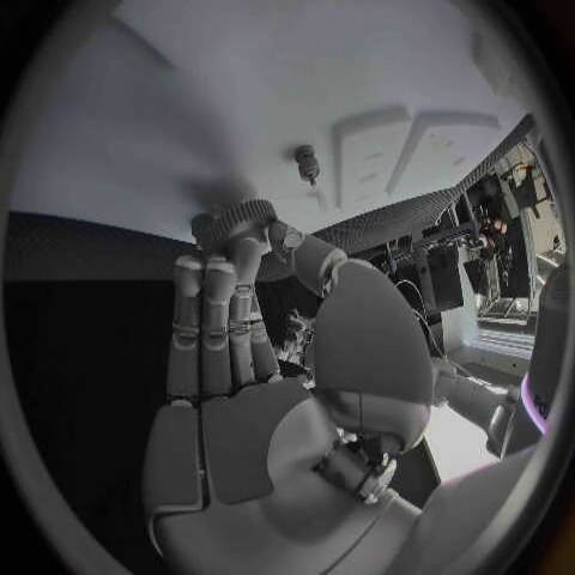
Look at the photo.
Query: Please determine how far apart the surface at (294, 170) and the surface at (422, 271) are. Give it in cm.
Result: 115.3 cm.
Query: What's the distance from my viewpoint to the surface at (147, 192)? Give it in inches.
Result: 3.0 in.
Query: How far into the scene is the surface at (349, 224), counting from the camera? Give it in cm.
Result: 26.2 cm.
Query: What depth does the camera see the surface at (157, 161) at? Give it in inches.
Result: 2.4 in.
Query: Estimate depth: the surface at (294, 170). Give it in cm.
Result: 10.8 cm.
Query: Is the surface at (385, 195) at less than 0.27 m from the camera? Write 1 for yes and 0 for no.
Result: 1
